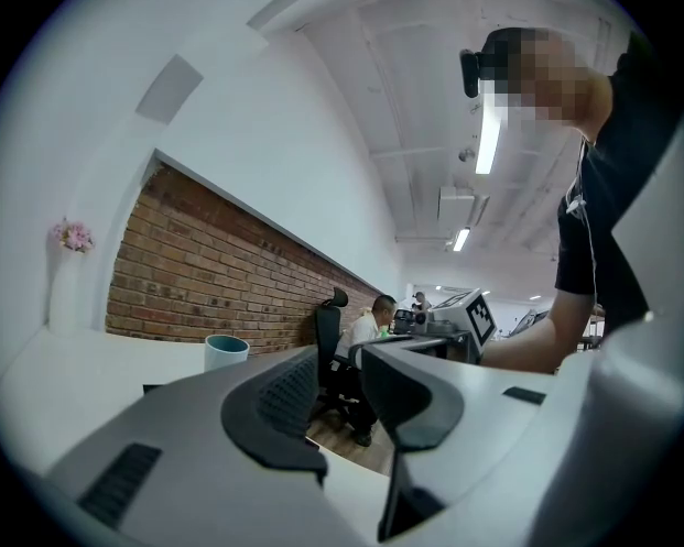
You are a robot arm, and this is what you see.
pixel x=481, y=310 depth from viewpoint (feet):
0.5
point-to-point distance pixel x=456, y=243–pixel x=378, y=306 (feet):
10.1
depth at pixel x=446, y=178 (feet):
7.1
